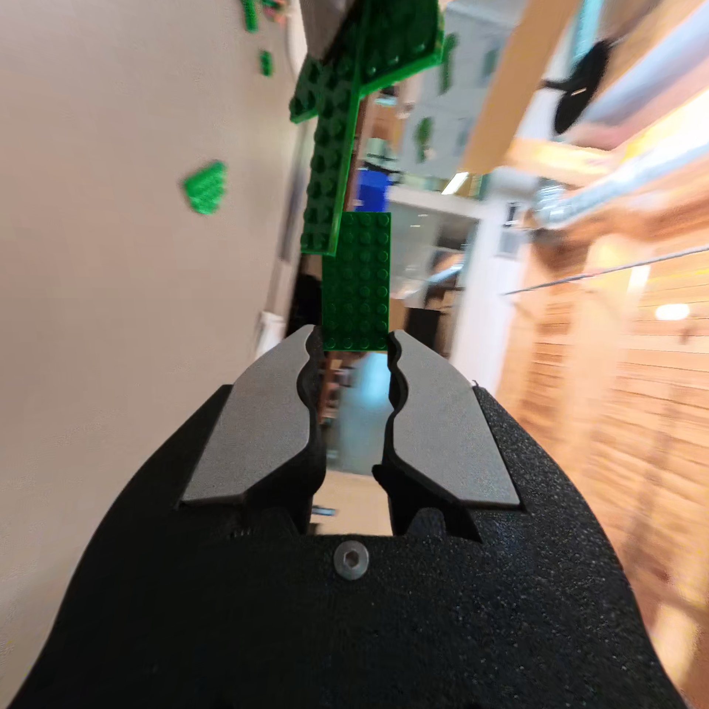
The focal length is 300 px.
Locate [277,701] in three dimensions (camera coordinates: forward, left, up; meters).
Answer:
(0.036, 0.009, -0.043)

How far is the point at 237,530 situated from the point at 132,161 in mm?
201

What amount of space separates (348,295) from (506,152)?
0.607 metres

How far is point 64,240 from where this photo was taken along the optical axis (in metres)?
0.134

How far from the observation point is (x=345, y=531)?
167.66 inches

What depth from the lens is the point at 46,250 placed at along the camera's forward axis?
5.02 inches

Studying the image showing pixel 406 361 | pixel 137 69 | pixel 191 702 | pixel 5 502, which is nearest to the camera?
pixel 191 702

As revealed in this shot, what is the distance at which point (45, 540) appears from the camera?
0.513 ft

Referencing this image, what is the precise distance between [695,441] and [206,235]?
126.35 inches

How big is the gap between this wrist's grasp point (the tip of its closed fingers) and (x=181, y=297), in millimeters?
173

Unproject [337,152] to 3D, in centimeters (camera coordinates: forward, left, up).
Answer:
(8.9, 0.5, 6.0)

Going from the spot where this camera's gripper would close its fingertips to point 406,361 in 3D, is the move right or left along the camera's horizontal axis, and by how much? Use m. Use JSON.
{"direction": "right", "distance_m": 0.018}

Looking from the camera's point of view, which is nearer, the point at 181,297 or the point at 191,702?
the point at 191,702

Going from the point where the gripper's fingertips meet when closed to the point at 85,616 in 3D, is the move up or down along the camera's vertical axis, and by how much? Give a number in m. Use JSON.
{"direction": "down", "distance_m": 0.050}

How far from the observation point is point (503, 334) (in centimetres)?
403.9

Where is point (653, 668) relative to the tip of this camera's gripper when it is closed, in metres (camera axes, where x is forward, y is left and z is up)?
(-0.102, -0.041, -0.053)

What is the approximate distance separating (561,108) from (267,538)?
263.3 centimetres

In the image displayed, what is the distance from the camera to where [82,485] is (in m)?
0.174

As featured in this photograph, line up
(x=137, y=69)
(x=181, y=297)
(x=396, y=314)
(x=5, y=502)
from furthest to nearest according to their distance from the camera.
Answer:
(x=396, y=314), (x=181, y=297), (x=137, y=69), (x=5, y=502)

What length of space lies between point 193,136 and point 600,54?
240.6cm

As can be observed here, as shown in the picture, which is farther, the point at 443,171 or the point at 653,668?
the point at 443,171

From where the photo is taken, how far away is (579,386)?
2.828m

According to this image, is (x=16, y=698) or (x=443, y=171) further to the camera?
(x=443, y=171)

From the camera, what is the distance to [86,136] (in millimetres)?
135

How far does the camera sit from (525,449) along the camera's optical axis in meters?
0.073

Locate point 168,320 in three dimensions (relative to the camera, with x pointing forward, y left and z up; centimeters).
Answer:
(22.6, 14.2, 2.6)
